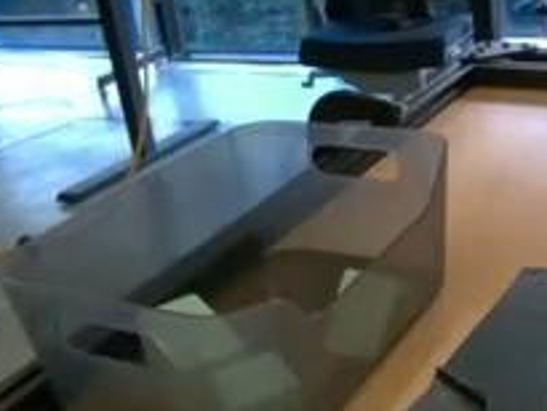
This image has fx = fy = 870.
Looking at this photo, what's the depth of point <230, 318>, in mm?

331mm

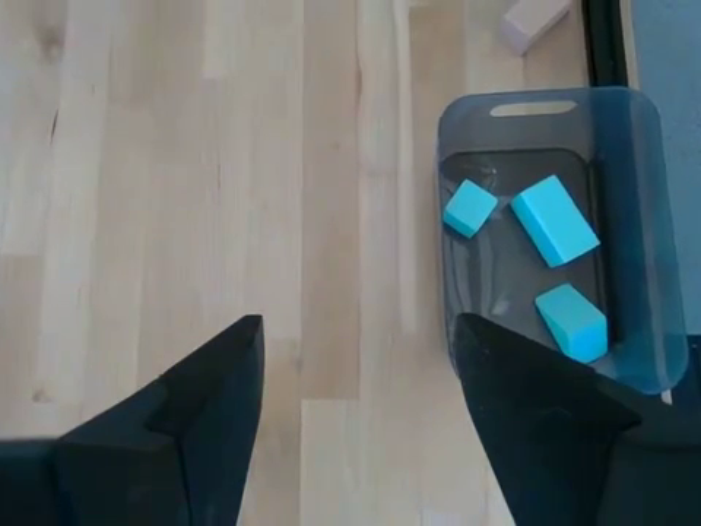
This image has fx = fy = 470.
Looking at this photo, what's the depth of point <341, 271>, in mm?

396mm

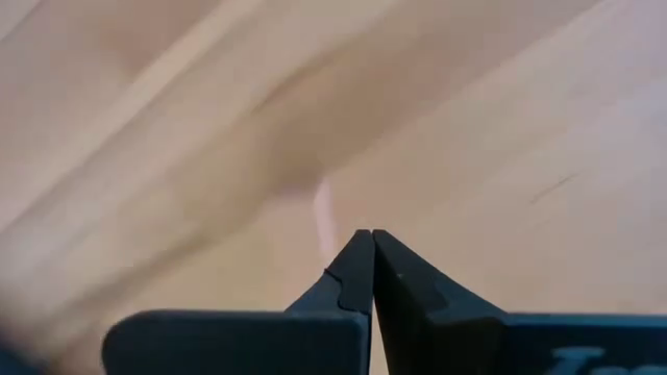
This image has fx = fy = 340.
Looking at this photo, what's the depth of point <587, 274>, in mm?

206mm

